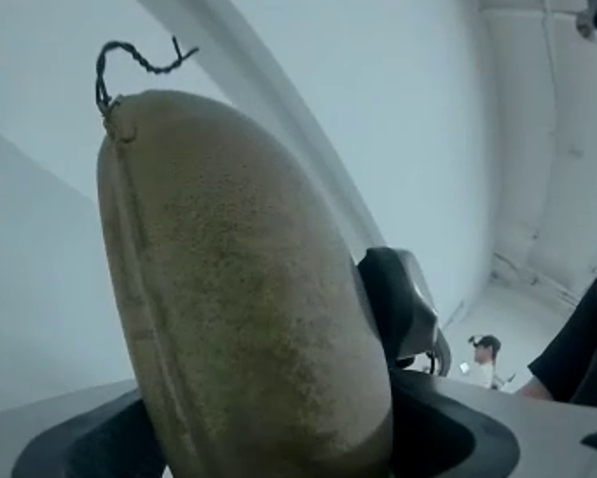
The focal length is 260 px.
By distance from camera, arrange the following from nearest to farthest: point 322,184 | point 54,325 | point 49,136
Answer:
point 49,136 < point 54,325 < point 322,184

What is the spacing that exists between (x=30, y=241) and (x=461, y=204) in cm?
255.7

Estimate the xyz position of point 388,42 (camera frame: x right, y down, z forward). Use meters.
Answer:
(0.392, -0.812, 0.945)

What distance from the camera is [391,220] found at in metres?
1.454

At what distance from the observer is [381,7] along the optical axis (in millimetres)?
855

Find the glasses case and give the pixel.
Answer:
(245, 341)

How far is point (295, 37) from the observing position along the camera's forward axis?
733 millimetres

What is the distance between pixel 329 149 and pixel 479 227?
7.304 feet

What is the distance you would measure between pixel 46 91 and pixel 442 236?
2.380m

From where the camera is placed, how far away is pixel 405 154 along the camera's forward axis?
1288 mm

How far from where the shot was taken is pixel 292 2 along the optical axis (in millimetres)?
673

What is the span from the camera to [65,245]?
688mm

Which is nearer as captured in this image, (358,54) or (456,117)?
(358,54)

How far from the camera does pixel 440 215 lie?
1.794 m

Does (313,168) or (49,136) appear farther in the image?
(313,168)

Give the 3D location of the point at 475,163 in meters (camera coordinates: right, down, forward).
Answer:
(1.372, -0.579, 1.844)

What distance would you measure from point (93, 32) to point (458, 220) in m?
2.458

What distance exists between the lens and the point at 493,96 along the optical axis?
167.0 cm
